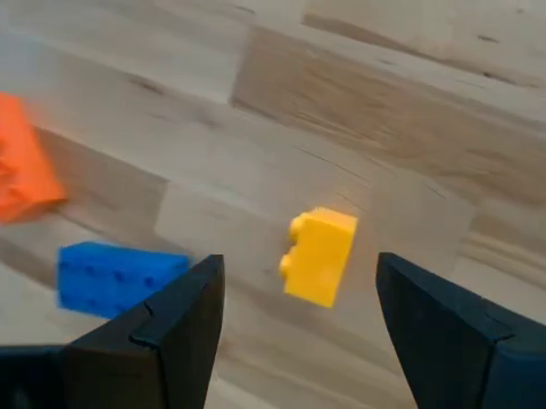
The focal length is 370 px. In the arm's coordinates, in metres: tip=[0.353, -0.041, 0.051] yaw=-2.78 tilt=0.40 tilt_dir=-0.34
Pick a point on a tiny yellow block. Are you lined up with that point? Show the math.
Tiny yellow block: at (319, 256)
Spot straight below the gripper: (322, 245)
Offset right in the picture ≈ -0.001 m
Offset up in the picture ≈ -0.004 m
Picture right, in the arm's axes = (cos(yaw), sin(yaw)) = (cos(-2.78), sin(-2.78)) = (-0.935, -0.354)
Picture up, in the arm's axes = (-sin(yaw), cos(yaw)) = (0.354, -0.935)
Move = offset right × picture right + offset up × picture up = -0.001 × (-0.935, -0.354) + (-0.004) × (0.354, -0.935) = (0.000, 0.004) m
Target = tip + move = (0.353, -0.041) + (0.000, 0.004) = (0.353, -0.037) m
Length of the move = √(0.000² + 0.004²) = 0.004 m
Lined up (within 0.02 m)? 0.004 < 0.02, so yes
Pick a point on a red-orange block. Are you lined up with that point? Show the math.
Red-orange block: at (7, 153)
Spot straight below the gripper: (322, 245)
Offset right in the picture ≈ -0.165 m
Offset up in the picture ≈ 0.036 m
Picture right, in the arm's axes = (cos(yaw), sin(yaw)) = (cos(-2.78), sin(-2.78)) = (-0.935, -0.354)
Picture up, in the arm's axes = (-sin(yaw), cos(yaw)) = (0.354, -0.935)
Move = offset right × picture right + offset up × picture up = -0.165 × (-0.935, -0.354) + 0.036 × (0.354, -0.935) = (0.167, 0.025) m
Target = tip + move = (0.353, -0.041) + (0.167, 0.025) = (0.520, -0.016) m
Length of the move = √(0.167² + 0.025²) = 0.169 m
Lined up (within 0.02 m)? 0.169 ≥ 0.02, so no
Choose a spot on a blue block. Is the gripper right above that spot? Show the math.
Blue block: at (115, 278)
Spot straight below the gripper: (322, 245)
Offset right in the picture ≈ -0.101 m
Offset up in the picture ≈ -0.025 m
Picture right, in the arm's axes = (cos(yaw), sin(yaw)) = (cos(-2.78), sin(-2.78)) = (-0.935, -0.354)
Picture up, in the arm's axes = (-sin(yaw), cos(yaw)) = (0.354, -0.935)
Move = offset right × picture right + offset up × picture up = -0.101 × (-0.935, -0.354) + (-0.025) × (0.354, -0.935) = (0.086, 0.059) m
Target = tip + move = (0.353, -0.041) + (0.086, 0.059) = (0.439, 0.018) m
Length of the move = √(0.086² + 0.059²) = 0.104 m
Lined up (within 0.02 m)? 0.104 ≥ 0.02, so no
